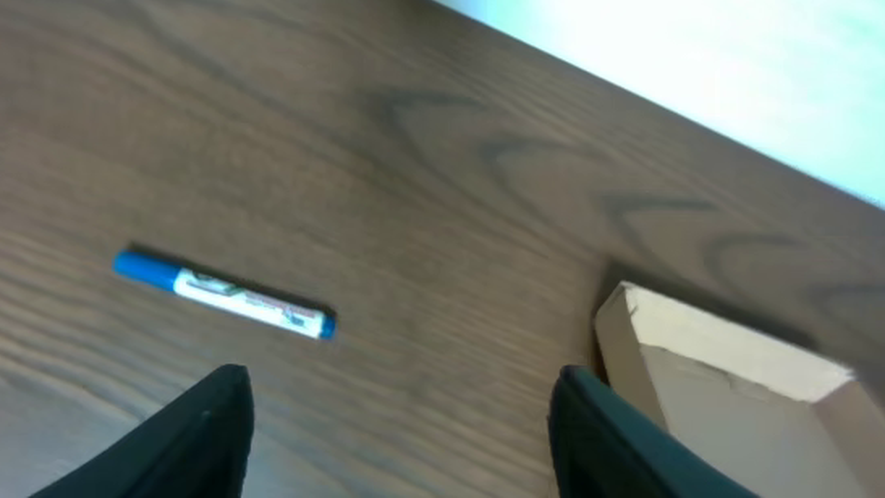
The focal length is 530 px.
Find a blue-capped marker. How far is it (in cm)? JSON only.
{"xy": [139, 265], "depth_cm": 31.8}
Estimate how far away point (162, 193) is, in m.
0.342
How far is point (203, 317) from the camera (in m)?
0.332
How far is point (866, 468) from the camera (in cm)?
35.5
